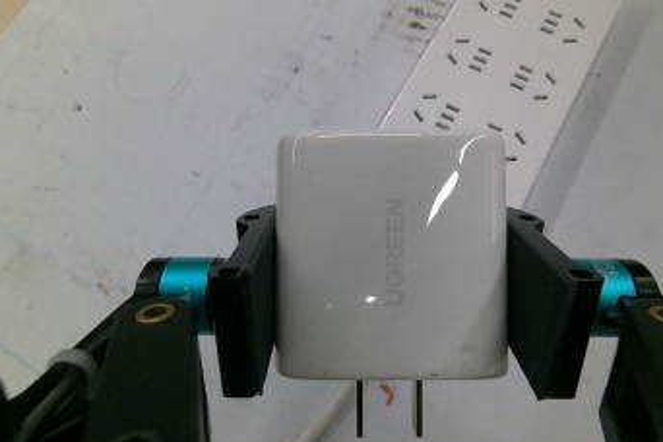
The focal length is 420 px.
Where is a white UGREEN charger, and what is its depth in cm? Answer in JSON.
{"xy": [390, 266], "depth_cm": 8.8}
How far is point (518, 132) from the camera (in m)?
0.228
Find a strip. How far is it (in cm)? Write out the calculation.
Location: (508, 76)
Endpoints: (435, 39), (571, 105)
Apparent span = √((571 - 435)² + (105 - 39)²) = 151 px
Actual span ≈ 8.7 cm
Depth = focal length × actual span / apparent span = 420 × 8.7 / 151 = 24.2 cm
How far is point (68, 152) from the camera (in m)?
0.272
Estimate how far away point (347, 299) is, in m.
0.089
